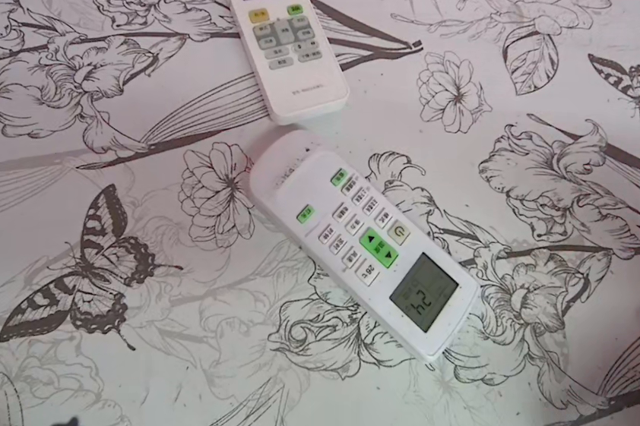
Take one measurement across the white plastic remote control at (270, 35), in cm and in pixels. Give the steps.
Physical size ≈ 5.4 cm
Edge pixels: (245, 46), (317, 18)
Size in pixels = √((317 − 245)² + (46 − 18)²) = 77 px
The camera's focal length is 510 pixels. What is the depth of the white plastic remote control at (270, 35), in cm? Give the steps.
Depth = focal length × physical size ÷ size in pixels = 510 × 5.4 ÷ 77 = 35.8 cm
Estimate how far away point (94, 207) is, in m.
0.296
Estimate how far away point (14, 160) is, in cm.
29.9
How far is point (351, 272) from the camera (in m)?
0.288
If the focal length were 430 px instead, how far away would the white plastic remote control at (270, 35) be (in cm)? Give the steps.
Depth = focal length × physical size ÷ size in pixels = 430 × 5.4 ÷ 77 = 30.2 cm
